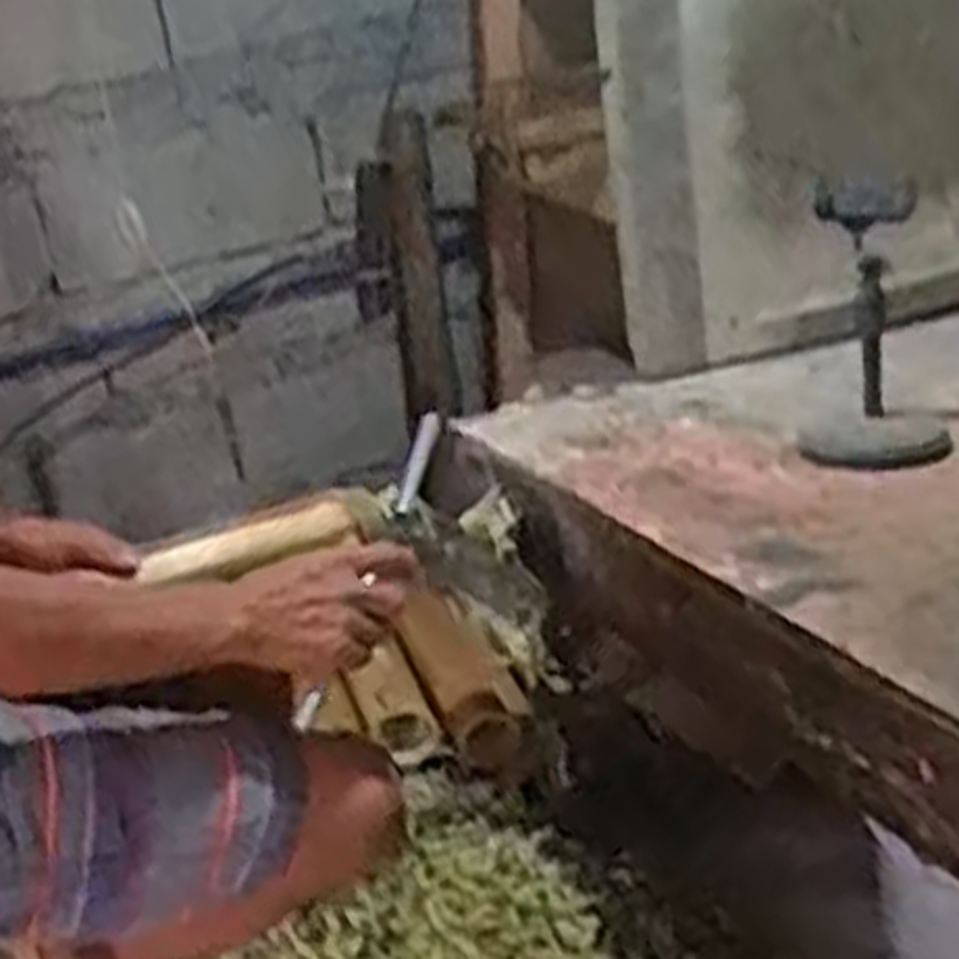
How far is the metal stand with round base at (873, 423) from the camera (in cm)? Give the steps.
Opposite edges: (872, 178), (870, 469)
Real span: about 22.3 cm
Span in pixels = sqrt((872 - 870)^2 + (469 - 178)^2) = 291 px
Focal length: about 1560 px
Distance from the camera = focal length * real span / span in pixels = 1560 * 22.3 / 291 = 119.5 cm
